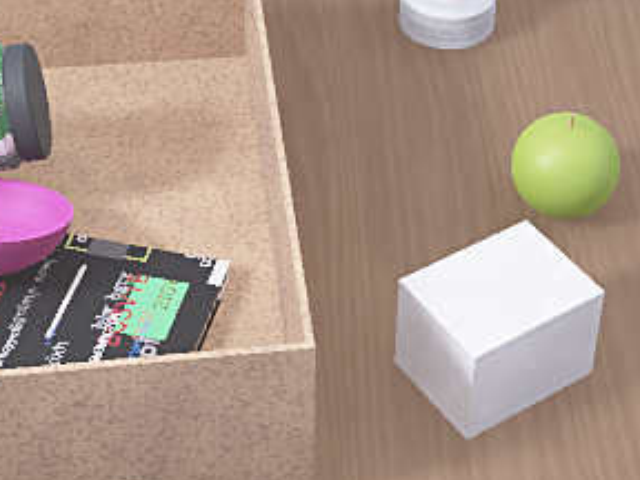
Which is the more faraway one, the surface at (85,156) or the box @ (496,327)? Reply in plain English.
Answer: The surface at (85,156) is more distant.
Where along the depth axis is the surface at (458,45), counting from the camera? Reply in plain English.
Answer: I'd say 1176 millimetres.
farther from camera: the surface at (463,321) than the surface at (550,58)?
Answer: No.
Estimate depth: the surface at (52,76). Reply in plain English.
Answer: 1151 millimetres or so.
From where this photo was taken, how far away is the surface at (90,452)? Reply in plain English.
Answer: The camera is 837 millimetres from the surface at (90,452).
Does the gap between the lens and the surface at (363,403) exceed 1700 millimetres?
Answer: No.
